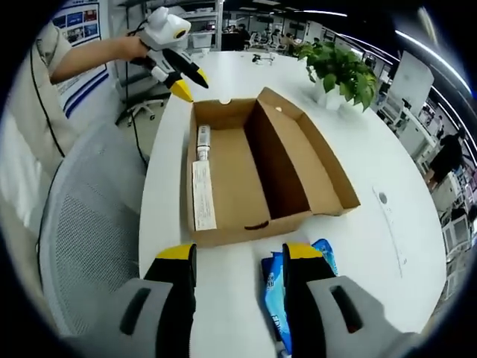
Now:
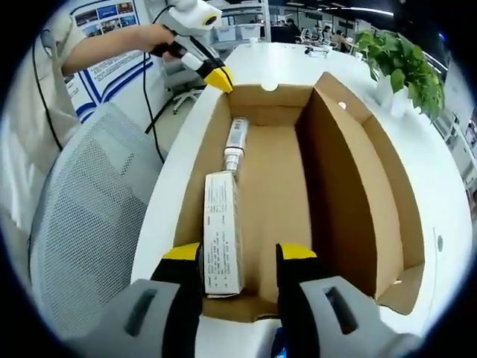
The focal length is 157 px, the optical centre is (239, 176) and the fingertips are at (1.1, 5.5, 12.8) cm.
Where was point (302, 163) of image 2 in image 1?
[251, 153]
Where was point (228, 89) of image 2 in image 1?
[190, 99]
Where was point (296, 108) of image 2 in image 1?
[244, 114]
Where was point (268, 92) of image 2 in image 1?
[224, 105]
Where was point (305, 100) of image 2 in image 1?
[250, 108]
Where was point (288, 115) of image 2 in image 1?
[239, 119]
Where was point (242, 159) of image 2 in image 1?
[209, 153]
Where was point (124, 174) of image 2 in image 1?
[116, 178]
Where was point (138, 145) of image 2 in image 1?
[125, 152]
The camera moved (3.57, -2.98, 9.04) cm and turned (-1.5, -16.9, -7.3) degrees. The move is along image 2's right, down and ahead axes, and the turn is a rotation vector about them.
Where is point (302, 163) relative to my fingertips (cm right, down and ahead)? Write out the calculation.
Match in image 1: (251, 153)
Lens distortion: small
With the camera's turn undone = (251, 153) rotated by (1.5, 16.9, 7.3) degrees = (304, 152)
Disparity in y = 152 − 163 = -11 px
Pixels from centre = 152 − 176 = -24 px
Depth = (focal length × move down − pixels from centre × move ahead) / disparity = (157 × (-2.98) − (-24) × 9.04) / (-11) = (-467.86 − (-216.96)) / (-11) = -250.9 / (-11) = 22.8 cm
Right of the camera ≈ 9.7 cm
Down from the camera ≈ -1.9 cm
Offset = (right, down, depth) − fingertips = (9.7, -1.9, 22.8) − (1.1, 5.5, 12.8) = (8.6, -7.4, 10.0) cm
Between the fingers? no
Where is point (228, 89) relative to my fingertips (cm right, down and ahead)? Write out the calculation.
Match in image 1: (190, 99)
Lens distortion: too large to triangulate
Depth by eye ≈ 22.3 cm
Right of the camera ≈ -1.7 cm
Down from the camera ≈ -13.9 cm
Offset = (right, down, depth) − fingertips = (-1.7, -13.9, 22.3) − (1.1, 5.5, 12.8) = (-2.8, -19.4, 9.5) cm
Between the fingers? no
